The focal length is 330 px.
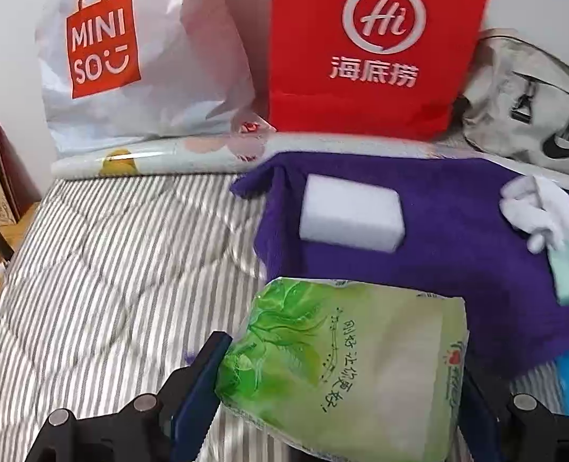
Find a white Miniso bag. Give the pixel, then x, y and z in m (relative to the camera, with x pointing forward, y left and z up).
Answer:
(127,42), at (0.233, 0.146, 0.168)

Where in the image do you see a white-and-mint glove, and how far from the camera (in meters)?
(551, 221), 0.240 meters

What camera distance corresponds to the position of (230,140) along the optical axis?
314 millimetres

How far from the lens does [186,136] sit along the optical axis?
0.32 meters

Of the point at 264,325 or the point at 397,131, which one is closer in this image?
the point at 264,325

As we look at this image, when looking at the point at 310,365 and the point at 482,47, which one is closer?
the point at 310,365

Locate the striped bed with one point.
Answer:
[117, 287]

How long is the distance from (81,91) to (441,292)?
386 millimetres

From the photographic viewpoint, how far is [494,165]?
0.29 m

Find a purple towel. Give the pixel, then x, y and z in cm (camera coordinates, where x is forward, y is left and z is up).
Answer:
[445,244], at (27.5, -14.8, -1.1)

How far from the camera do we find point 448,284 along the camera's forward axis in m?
0.25

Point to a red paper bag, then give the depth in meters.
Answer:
(376, 26), 0.279 meters

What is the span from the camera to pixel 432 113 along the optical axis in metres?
0.35

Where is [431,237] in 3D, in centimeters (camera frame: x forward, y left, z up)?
(28.0, -13.5, -0.5)

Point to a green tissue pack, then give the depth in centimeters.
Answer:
[345, 372], 7.8 centimeters

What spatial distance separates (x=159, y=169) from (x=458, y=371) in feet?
1.06

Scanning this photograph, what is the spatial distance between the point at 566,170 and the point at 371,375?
46.7cm

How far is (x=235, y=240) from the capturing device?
281mm

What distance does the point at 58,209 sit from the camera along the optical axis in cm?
30.4

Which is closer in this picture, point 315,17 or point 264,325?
point 264,325

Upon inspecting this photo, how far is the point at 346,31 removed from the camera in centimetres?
28.7

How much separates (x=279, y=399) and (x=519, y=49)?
454 millimetres

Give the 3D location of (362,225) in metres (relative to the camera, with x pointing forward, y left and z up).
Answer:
(0.250, -0.060, 0.004)
